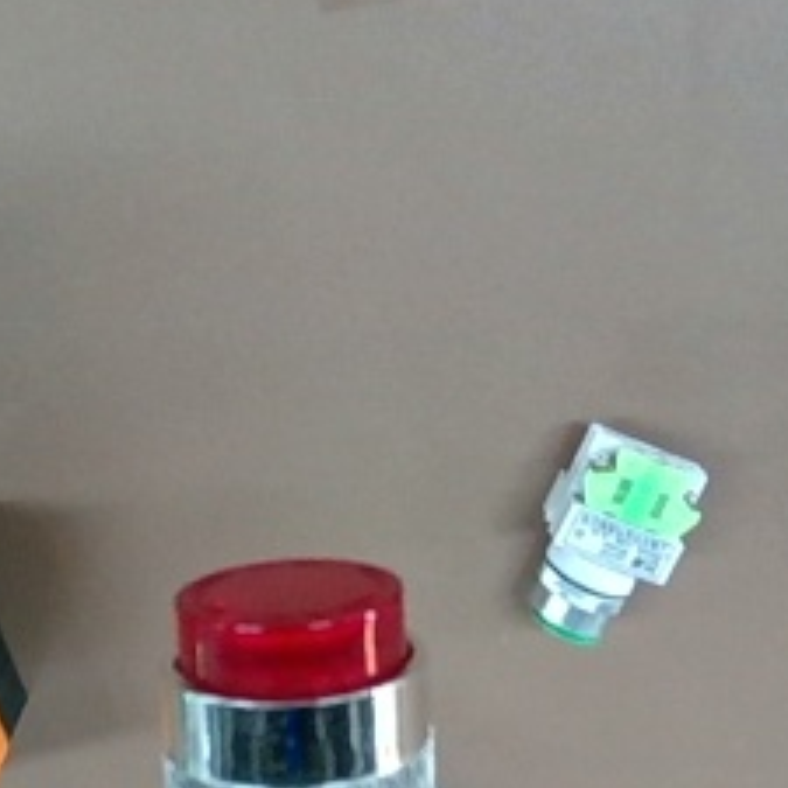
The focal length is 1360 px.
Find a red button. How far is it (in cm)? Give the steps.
Pixel: (295, 625)
Edges: (180, 630), (404, 630)
Size in pixels = 404 - 180 = 224 px
Actual size ≈ 2.2 cm
Distance from the camera = focal length · actual size / size in pixels = 1360 · 2.2 / 224 = 13.4 cm
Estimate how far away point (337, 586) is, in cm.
13.7
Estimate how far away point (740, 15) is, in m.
0.376
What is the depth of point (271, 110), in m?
0.378
